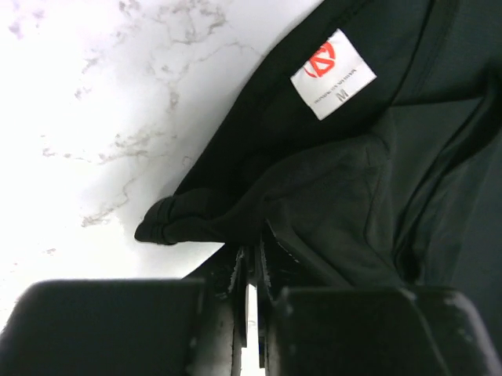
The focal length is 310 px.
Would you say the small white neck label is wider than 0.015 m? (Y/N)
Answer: Y
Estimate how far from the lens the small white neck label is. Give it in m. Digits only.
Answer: 0.136
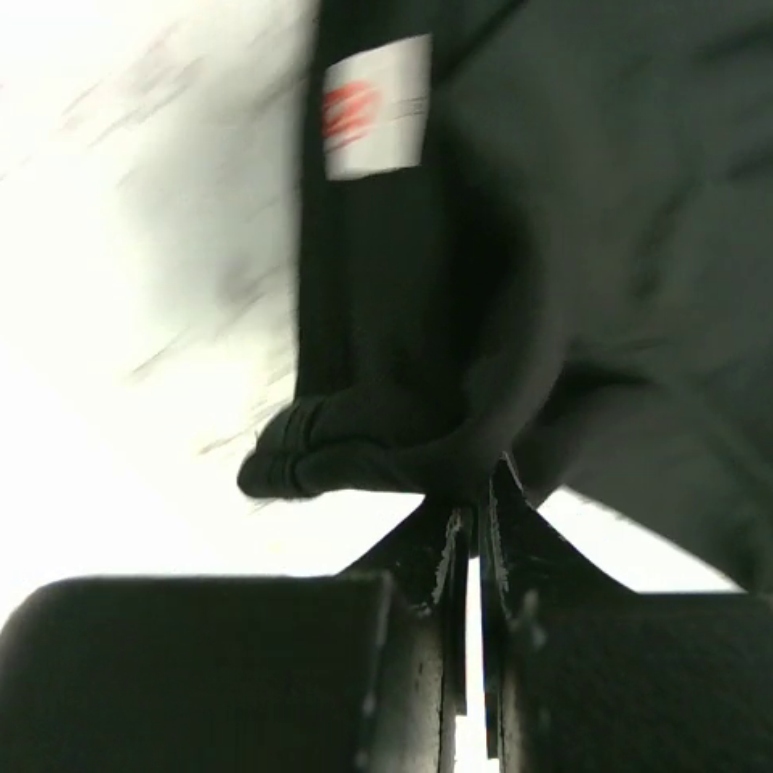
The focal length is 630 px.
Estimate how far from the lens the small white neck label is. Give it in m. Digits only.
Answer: 0.167
